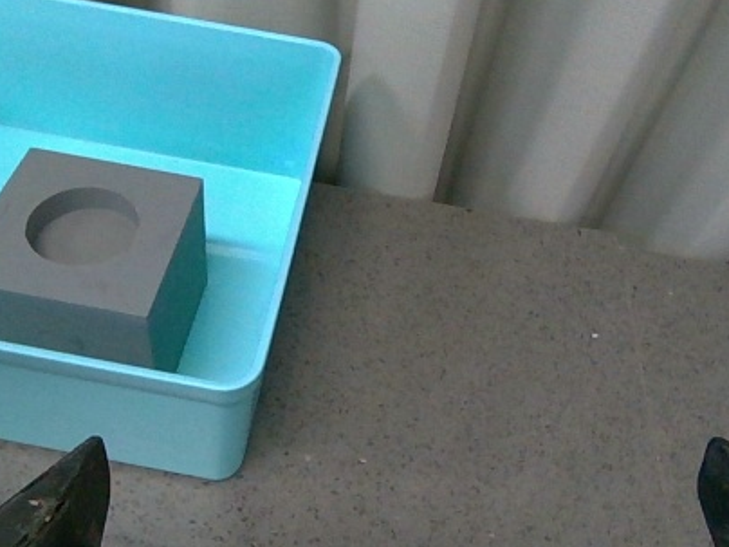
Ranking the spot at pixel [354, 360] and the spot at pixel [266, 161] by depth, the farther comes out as the spot at pixel [266, 161].
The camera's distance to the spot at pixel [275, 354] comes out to 39 cm.
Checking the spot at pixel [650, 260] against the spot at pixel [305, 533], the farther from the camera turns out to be the spot at pixel [650, 260].
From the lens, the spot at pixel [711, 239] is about 50 cm away.
